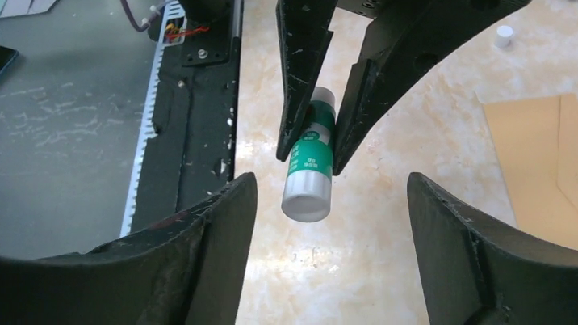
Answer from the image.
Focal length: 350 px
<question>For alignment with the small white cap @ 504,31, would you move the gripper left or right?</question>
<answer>right</answer>
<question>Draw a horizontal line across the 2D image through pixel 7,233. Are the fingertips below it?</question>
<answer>no</answer>
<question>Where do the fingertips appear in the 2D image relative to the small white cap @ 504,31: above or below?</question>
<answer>below</answer>
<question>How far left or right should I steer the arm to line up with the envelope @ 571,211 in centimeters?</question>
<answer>right by 24.2</answer>
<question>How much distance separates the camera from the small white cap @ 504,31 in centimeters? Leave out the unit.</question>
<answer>44.5</answer>
